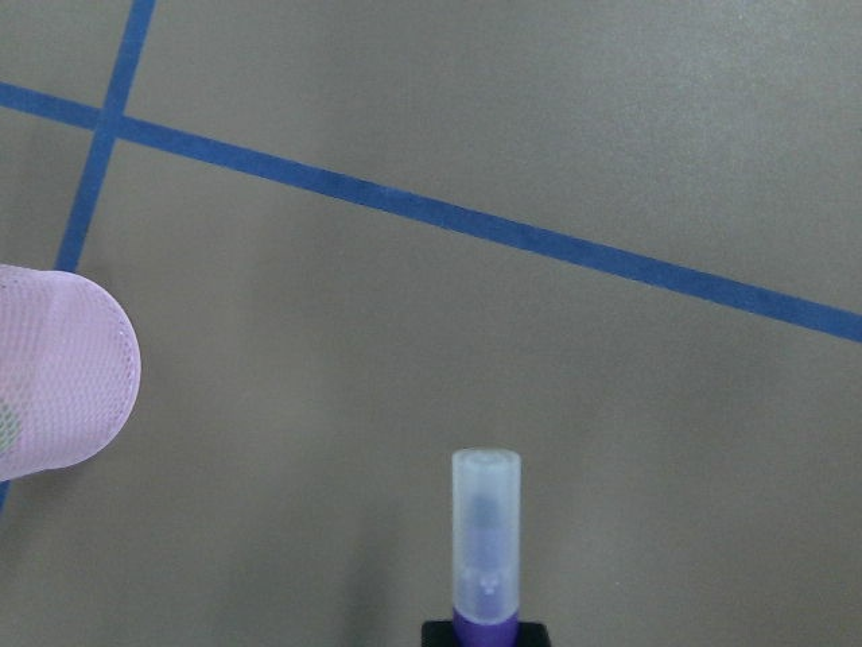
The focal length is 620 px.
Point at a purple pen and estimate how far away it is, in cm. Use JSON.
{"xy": [486, 475], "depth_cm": 15.2}
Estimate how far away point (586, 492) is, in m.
0.24
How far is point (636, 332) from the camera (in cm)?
24.2
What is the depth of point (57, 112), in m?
0.27
